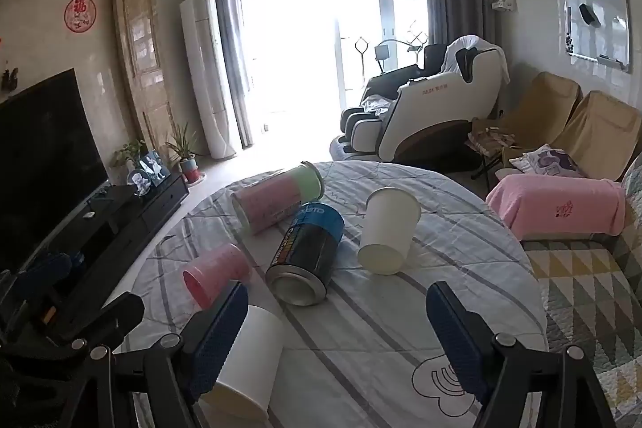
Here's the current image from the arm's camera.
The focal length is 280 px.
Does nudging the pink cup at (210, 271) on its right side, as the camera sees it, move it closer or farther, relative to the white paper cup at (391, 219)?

farther

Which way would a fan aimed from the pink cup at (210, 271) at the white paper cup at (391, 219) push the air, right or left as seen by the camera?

right

